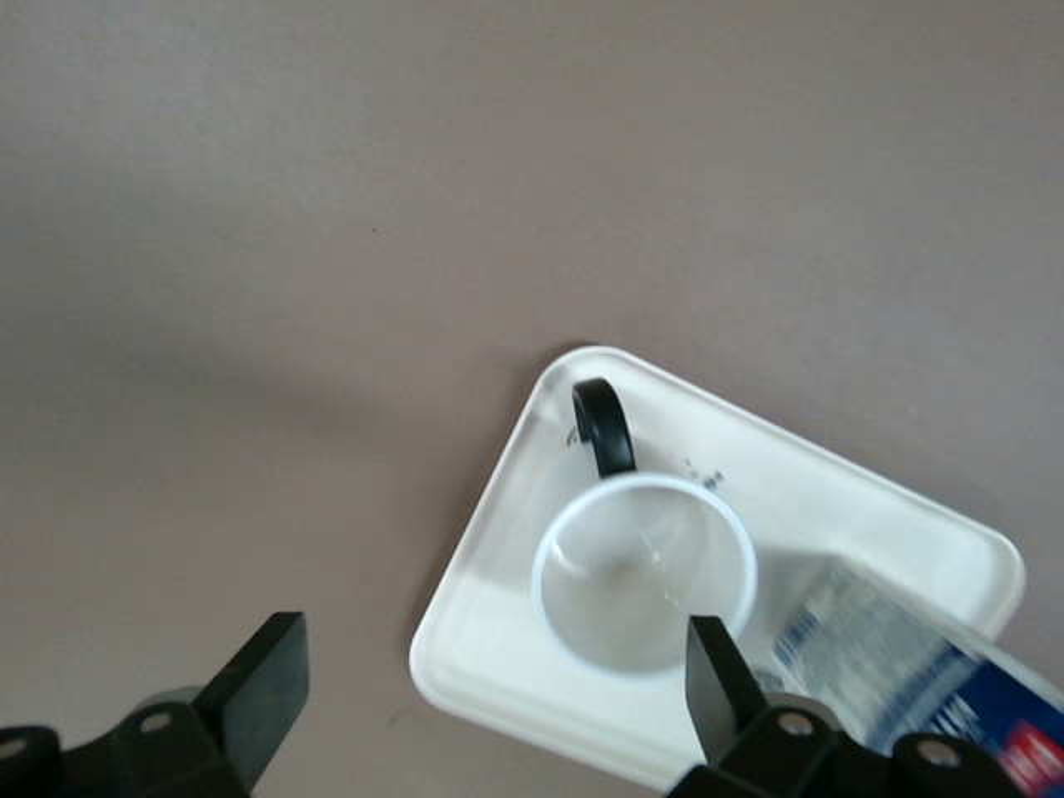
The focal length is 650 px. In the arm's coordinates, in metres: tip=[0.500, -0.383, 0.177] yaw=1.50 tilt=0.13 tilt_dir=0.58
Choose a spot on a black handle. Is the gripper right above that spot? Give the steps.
Black handle: at (605, 426)
Where the gripper would land: (491, 465)
Error right in the picture ≈ 0.047 m
Error up in the picture ≈ 0.034 m
Picture right, in the arm's axes = (cos(yaw), sin(yaw)) = (cos(1.50), sin(1.50)) = (0.071, 0.997)
Picture up, in the arm's axes = (-sin(yaw), cos(yaw)) = (-0.997, 0.071)
Move = error right · picture right + error up · picture up = 0.047 · (0.071, 0.997) + 0.034 · (-0.997, 0.071) = (-0.031, 0.049) m
Target = tip + move = (0.500, -0.383) + (-0.031, 0.049) = (0.469, -0.334) m
Length of the move = √((-0.031)² + 0.049²) = 0.058 m
Lined up (within 0.02 m)? 0.058 ≥ 0.02, so no
